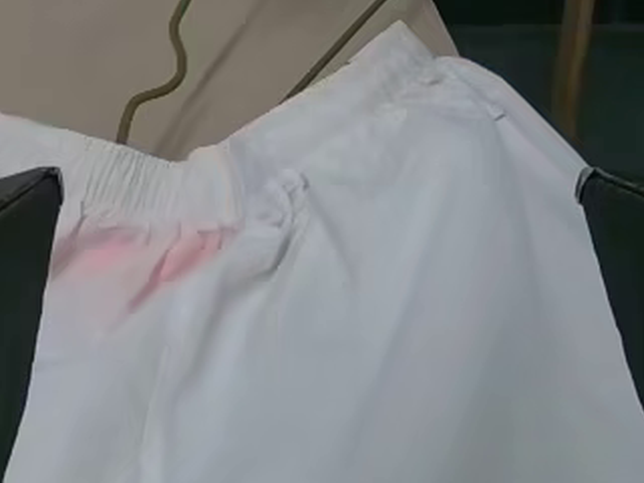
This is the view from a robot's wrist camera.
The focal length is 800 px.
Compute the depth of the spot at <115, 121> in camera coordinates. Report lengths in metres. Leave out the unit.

0.384

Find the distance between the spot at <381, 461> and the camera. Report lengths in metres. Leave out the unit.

0.263

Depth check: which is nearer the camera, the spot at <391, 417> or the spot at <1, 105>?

spot at <391, 417>

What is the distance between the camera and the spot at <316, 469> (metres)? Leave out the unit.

0.264

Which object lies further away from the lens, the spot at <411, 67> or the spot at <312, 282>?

spot at <411, 67>

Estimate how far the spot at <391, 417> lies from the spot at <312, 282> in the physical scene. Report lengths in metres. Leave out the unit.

0.062

